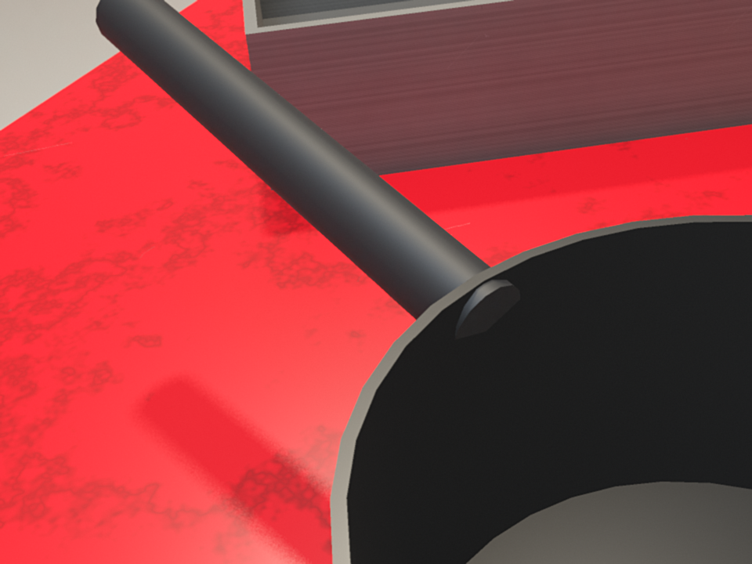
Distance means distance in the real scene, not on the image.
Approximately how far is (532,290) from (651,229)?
0.03 meters

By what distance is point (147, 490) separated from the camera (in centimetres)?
31.1

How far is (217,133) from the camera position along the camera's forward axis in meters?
0.28

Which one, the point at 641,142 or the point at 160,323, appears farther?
the point at 641,142

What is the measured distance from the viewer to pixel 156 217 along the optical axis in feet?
1.44

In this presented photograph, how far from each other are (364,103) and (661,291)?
210mm

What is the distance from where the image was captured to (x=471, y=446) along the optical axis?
0.831 ft

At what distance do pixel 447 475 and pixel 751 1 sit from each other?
0.930 feet

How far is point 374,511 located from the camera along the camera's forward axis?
0.21 meters

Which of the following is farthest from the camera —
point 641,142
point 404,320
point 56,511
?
point 641,142

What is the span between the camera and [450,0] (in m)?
0.60

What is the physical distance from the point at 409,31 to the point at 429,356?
0.23 m

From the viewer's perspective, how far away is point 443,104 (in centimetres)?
43.5

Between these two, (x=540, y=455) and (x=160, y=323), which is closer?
(x=540, y=455)

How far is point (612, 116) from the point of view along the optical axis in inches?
17.72

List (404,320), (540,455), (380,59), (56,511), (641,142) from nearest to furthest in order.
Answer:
1. (540,455)
2. (56,511)
3. (404,320)
4. (380,59)
5. (641,142)

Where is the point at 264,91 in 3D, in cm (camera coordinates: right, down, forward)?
(-3.1, -5.4, 27.9)

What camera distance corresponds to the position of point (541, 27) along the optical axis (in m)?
0.42

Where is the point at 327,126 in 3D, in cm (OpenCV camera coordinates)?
(-2.1, -6.8, 43.4)

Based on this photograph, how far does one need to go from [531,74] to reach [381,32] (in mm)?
70

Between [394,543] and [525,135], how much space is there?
0.864ft

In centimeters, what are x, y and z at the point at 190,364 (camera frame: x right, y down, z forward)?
(-6.7, 3.0, 35.8)
